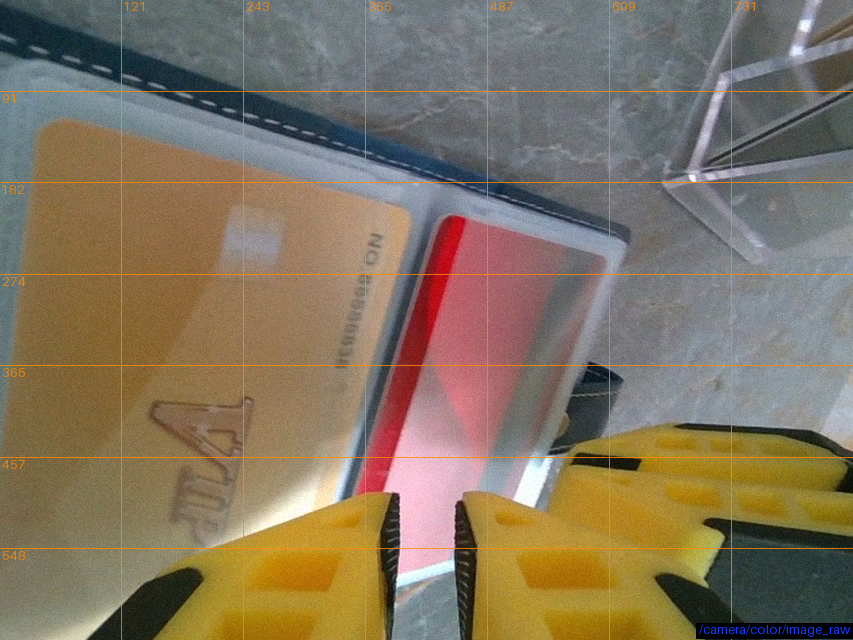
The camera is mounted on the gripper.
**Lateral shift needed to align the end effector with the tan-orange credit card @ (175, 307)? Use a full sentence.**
For the fingers to line up with the tan-orange credit card @ (175, 307), the hand should shift 3.4cm to the left.

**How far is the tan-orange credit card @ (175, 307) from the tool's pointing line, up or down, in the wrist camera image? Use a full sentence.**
The up/down move of the end effector in its own frame that lines it up with the tan-orange credit card @ (175, 307) is 4.3cm up.

